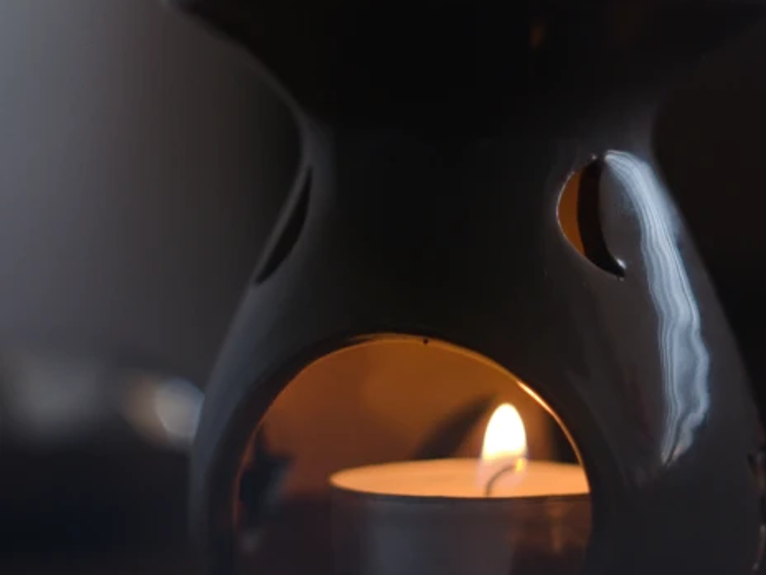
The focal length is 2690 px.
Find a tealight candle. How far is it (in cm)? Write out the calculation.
Position in the image: (463, 524)
Endpoints: (334, 541), (588, 511)
Size in the image = √((588 − 334)² + (541 − 511)²) = 256 px
Actual size ≈ 3.8 cm
Depth = focal length × actual size ÷ size in the image = 2690 × 3.8 ÷ 256 = 39.9 cm
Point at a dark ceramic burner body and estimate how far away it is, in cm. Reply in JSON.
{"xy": [504, 273], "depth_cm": 38.8}
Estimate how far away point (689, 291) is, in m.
0.403
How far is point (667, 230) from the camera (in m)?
0.406
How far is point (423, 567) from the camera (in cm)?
39.7
